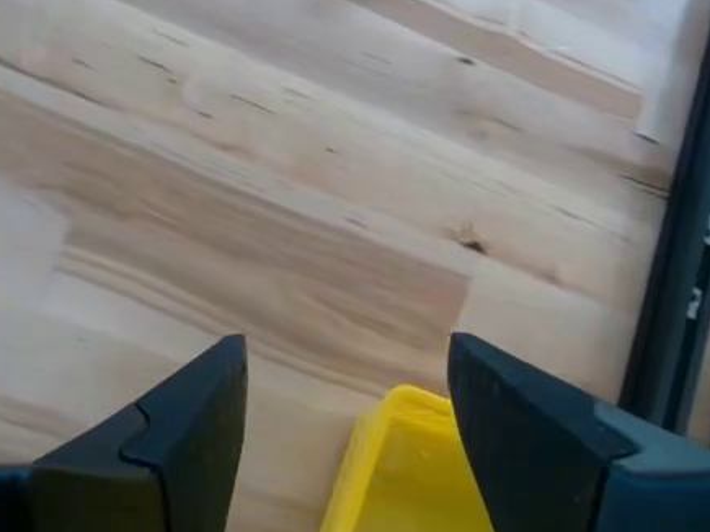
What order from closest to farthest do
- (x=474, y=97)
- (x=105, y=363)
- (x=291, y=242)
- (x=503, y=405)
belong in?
(x=503, y=405)
(x=105, y=363)
(x=291, y=242)
(x=474, y=97)

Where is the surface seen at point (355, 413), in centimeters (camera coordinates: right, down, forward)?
(0.0, 6.4, 22.9)

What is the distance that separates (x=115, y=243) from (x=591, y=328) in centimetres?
22.2

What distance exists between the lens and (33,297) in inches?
7.86

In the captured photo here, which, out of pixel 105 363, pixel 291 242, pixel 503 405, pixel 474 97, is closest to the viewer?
pixel 503 405

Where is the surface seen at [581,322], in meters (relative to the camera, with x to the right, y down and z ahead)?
(0.107, 0.027, 0.263)

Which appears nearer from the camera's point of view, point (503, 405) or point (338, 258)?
point (503, 405)

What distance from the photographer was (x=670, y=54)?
29.1 centimetres

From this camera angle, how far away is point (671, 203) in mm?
278

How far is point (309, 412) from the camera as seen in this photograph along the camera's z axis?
0.22 metres

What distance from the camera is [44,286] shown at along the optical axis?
0.20 metres

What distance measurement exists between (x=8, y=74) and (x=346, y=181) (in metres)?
0.15

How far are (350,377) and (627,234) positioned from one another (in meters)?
0.16

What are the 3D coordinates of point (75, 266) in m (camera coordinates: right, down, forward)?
(-0.114, 0.000, 0.205)

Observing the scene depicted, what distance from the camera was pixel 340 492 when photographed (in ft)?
0.66

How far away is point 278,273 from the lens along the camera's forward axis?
227 mm

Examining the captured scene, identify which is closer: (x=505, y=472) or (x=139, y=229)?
(x=505, y=472)

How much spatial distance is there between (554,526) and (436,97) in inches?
8.53

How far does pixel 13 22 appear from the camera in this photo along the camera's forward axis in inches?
8.17

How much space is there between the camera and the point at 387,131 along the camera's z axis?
24.6 cm

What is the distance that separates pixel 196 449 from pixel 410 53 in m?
0.23

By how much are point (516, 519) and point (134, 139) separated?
20.1 centimetres

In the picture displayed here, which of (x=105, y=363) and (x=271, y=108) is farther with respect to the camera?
(x=271, y=108)
